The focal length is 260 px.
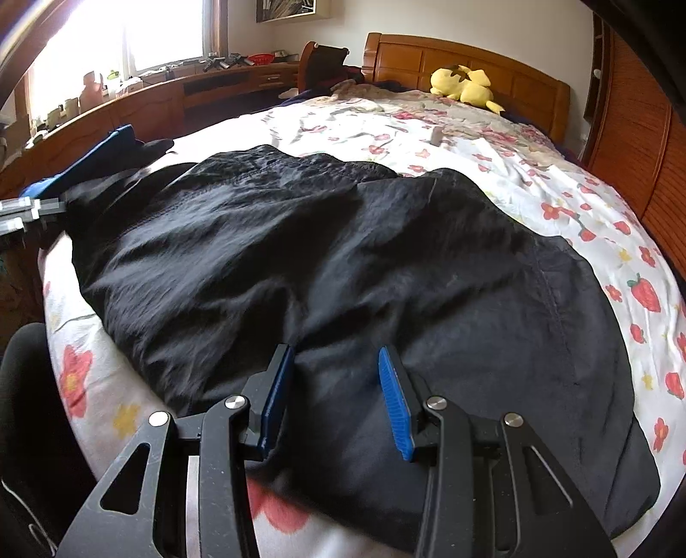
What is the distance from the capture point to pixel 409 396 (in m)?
0.082

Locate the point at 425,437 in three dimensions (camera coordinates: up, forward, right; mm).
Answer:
(-44, 66, 26)

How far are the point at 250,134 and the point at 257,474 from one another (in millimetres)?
623

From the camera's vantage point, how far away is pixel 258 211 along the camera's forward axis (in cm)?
17.5

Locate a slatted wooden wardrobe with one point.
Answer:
[643,141]

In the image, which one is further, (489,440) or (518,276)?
(518,276)

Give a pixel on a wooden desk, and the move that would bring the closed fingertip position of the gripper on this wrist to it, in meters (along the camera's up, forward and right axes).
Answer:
[171, 94], offset (0.926, 0.646, -0.762)

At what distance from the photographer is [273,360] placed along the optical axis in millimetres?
103

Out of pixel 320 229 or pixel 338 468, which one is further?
pixel 320 229

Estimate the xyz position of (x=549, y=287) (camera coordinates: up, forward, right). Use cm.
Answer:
(0.1, 16.5, 17.3)

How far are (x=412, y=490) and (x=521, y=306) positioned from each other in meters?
0.139

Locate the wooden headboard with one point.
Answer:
[472, 51]

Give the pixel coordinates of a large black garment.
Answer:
(343, 265)

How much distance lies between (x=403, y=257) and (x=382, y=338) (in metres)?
0.059

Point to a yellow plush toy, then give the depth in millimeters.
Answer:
[465, 88], 1014 millimeters

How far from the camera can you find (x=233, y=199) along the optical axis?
0.201 metres

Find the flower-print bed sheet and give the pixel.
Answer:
[557, 193]

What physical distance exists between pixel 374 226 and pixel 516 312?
0.115 metres

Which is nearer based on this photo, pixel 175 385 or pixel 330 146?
pixel 175 385

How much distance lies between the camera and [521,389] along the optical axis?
0.112m

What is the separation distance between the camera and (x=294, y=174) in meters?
0.256

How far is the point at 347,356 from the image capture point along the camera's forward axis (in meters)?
0.127

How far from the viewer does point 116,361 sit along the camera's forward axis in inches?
4.79
